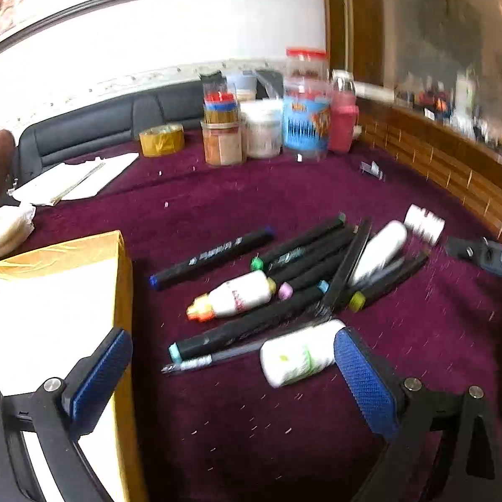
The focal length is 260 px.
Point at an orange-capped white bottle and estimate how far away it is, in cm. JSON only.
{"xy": [232, 302], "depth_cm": 20.8}
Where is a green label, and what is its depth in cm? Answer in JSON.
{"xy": [299, 357], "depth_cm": 15.9}
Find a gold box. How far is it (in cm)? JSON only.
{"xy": [35, 317], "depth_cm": 21.5}
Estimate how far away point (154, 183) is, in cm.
42.4
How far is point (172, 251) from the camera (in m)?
0.29
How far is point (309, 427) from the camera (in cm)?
14.6
